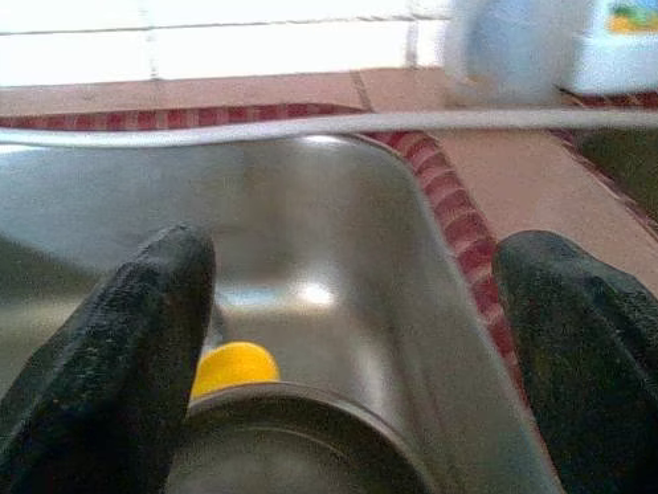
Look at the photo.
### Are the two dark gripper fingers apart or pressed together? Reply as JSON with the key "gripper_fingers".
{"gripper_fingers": "apart"}

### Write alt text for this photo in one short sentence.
Two dark gripper fingers reach over a metal sink holding a round metal dish and something yellow.

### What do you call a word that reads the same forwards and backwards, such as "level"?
A palindrome

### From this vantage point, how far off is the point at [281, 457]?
230 mm

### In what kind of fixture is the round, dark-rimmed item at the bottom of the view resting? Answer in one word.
Sink

